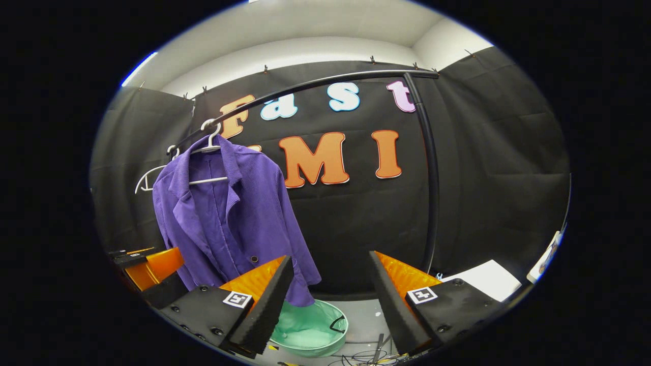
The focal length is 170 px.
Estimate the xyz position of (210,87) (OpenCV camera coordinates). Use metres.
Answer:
(-0.987, -0.968, 0.860)

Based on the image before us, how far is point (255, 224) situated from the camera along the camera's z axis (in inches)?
17.14

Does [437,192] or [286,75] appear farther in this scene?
[286,75]

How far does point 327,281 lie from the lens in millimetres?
1105

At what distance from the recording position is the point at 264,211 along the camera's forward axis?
0.438 metres

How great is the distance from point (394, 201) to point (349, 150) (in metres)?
0.455

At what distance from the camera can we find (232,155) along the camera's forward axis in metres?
0.389

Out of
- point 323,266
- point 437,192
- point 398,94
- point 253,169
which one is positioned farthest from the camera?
point 323,266

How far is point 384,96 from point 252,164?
37.42 inches

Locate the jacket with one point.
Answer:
(229,218)

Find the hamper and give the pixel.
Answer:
(310,328)

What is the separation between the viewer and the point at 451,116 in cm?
83.2

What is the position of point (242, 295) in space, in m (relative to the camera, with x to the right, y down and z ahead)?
(-0.048, 0.071, 0.065)

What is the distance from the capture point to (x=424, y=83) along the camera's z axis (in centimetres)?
80.9

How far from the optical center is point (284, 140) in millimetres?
930

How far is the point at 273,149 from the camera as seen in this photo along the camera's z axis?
36.87 inches

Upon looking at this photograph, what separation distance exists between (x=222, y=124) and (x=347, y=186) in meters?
0.991

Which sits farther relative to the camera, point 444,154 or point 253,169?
point 444,154

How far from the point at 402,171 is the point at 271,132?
0.855 metres
